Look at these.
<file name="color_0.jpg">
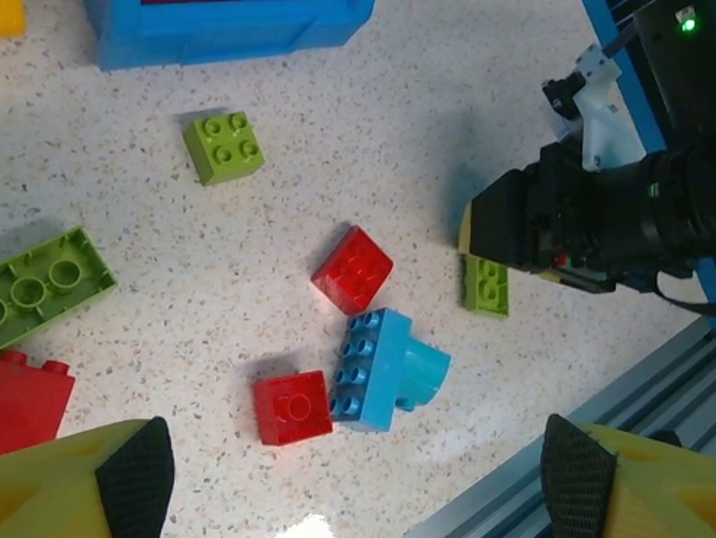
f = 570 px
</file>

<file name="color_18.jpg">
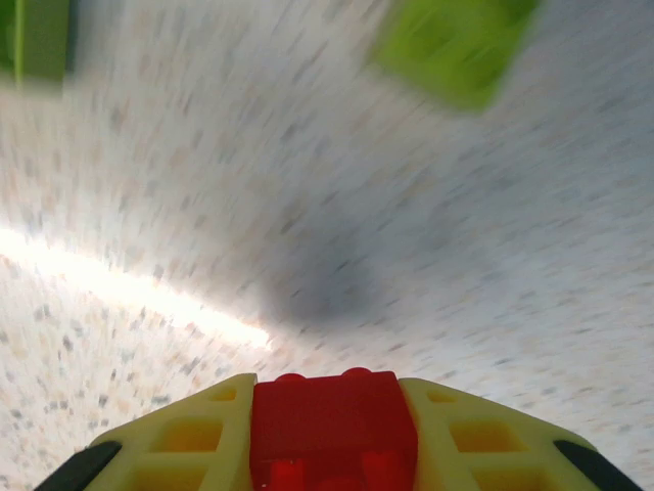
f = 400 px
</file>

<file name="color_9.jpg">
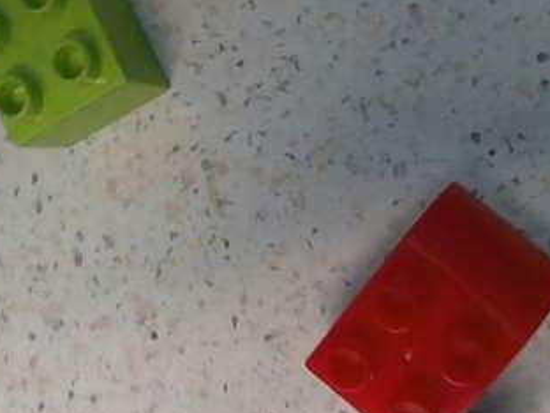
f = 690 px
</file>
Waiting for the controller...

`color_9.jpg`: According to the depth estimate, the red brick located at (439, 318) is 5.2 inches from the camera.
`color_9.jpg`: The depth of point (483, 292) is 5.1 inches.
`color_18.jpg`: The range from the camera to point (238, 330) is 5.1 inches.
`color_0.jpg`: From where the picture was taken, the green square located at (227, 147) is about 11.6 inches away.
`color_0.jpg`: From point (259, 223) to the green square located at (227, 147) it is 1.8 inches.
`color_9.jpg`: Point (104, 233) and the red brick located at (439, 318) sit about 3.4 inches from each other.
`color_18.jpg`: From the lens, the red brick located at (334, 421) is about 3.0 inches away.
